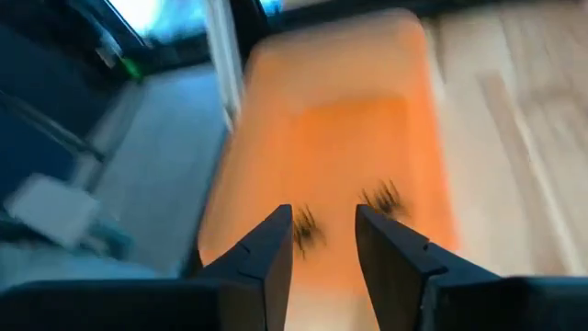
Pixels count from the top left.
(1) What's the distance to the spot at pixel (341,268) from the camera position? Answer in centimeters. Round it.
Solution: Depth: 20 centimeters.
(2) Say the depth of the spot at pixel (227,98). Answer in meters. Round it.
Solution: Depth: 0.29 meters.
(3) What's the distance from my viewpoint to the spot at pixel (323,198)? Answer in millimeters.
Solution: Approximately 230 millimeters.
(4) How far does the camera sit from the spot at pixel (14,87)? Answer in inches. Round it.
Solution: I'd estimate 57 inches.
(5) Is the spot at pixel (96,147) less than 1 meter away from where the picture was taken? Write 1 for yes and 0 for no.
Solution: 0
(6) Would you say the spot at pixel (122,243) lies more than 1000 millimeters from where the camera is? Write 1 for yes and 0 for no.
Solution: 0
